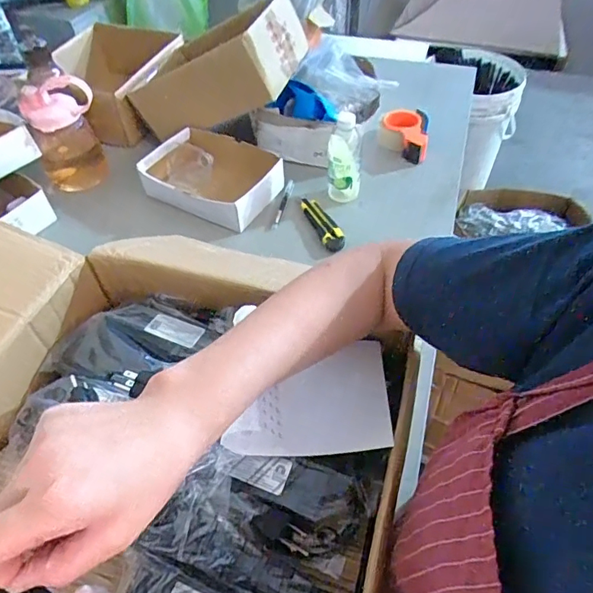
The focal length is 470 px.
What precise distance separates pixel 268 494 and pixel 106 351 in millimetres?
226

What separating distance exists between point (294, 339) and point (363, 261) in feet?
0.333

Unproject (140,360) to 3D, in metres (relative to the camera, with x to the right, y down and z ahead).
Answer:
(-0.155, 0.064, 0.473)

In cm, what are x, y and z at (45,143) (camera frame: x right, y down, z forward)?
(-48.6, -29.5, 91.7)

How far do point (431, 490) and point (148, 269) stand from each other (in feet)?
1.179

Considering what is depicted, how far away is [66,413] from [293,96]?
88.4 centimetres

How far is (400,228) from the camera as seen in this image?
98.6 centimetres

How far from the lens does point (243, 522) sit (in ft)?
1.199

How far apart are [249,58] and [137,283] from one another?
1.785 feet

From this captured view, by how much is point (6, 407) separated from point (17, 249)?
0.541 ft

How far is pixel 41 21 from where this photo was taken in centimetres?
149.0

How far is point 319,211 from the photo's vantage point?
2.925ft

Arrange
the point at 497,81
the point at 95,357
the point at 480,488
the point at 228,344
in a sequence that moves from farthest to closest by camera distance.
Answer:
1. the point at 497,81
2. the point at 95,357
3. the point at 228,344
4. the point at 480,488

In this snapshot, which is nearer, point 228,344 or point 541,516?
point 541,516

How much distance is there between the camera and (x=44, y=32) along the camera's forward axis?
1.518 m

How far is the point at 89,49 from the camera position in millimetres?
1129

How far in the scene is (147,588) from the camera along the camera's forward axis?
33.5 cm

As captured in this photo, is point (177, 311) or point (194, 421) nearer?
point (194, 421)

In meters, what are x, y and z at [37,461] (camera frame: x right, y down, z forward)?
(-0.132, 0.084, 0.242)

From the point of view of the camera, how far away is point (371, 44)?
1390mm

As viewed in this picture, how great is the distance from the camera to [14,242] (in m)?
0.514

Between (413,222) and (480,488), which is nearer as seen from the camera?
(480,488)

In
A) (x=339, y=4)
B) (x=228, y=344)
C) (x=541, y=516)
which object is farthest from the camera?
(x=339, y=4)
